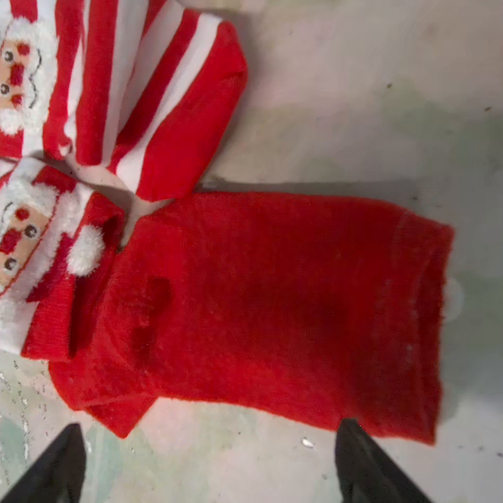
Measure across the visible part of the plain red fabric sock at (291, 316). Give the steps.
Real size ≈ 12.7 cm
Endpoints: (97, 312), (440, 320)
Apparent size = √((440 - 97)² + (320 - 312)²) = 343 px
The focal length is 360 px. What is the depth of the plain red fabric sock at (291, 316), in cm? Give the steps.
Distance from the camera = focal length × real size / apparent size = 360 × 12.7 / 343 = 13.3 cm
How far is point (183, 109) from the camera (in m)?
0.151
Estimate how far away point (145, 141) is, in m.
0.156
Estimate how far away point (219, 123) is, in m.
0.145
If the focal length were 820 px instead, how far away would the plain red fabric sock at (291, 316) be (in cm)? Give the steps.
Distance from the camera = focal length × real size / apparent size = 820 × 12.7 / 343 = 30.4 cm
